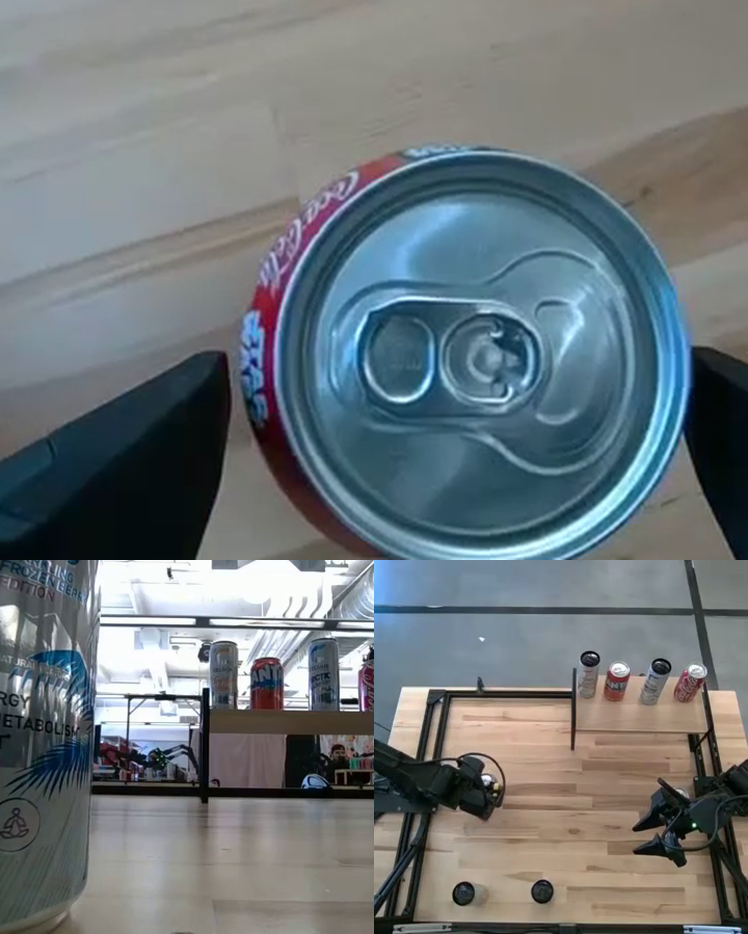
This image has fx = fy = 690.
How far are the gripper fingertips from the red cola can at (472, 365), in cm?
~1.5 centimetres.

